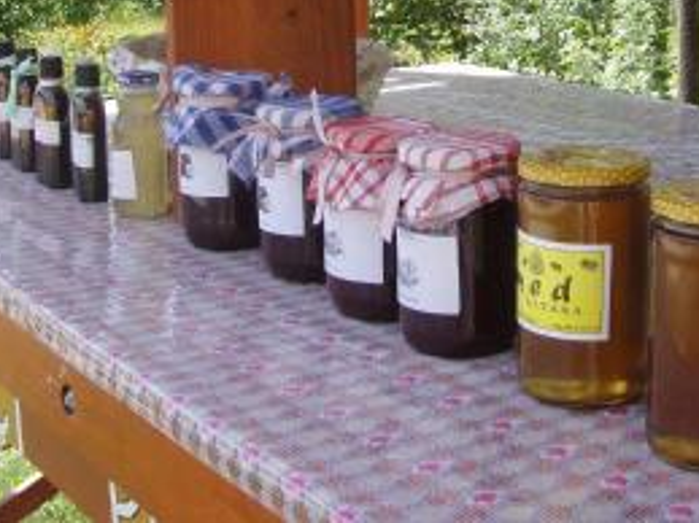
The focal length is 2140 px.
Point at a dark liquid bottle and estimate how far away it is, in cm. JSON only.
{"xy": [87, 136], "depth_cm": 191.0}
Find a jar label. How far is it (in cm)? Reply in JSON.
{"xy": [565, 289], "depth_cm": 132.1}
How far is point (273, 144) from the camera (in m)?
1.610
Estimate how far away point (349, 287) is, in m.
1.522
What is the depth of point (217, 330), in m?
1.516
